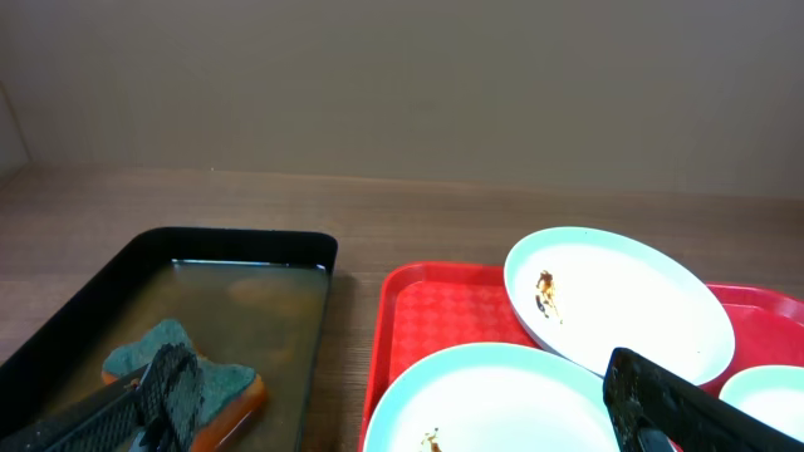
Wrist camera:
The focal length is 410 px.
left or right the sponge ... left
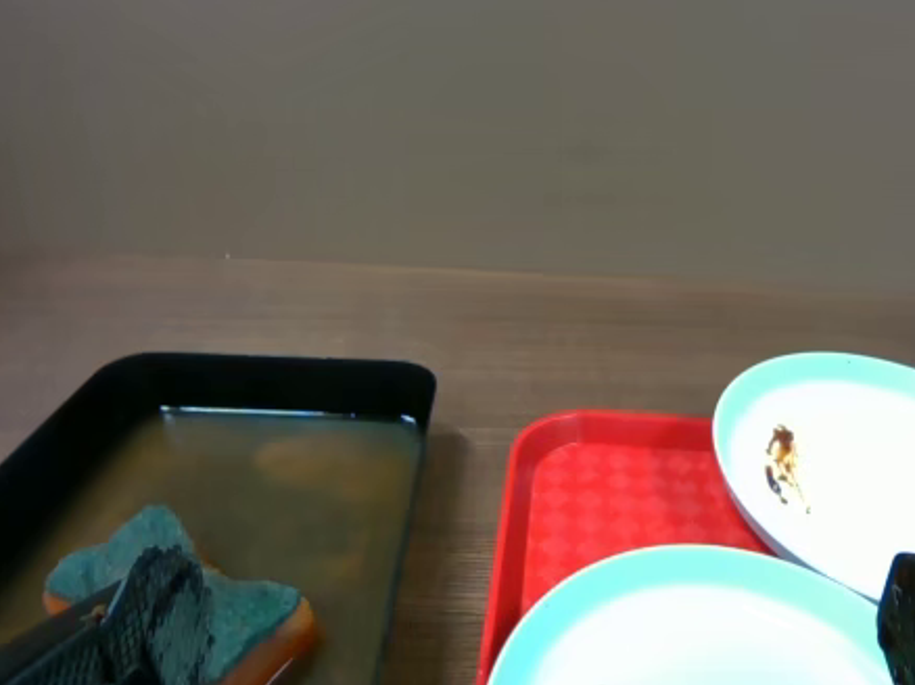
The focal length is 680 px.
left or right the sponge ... left
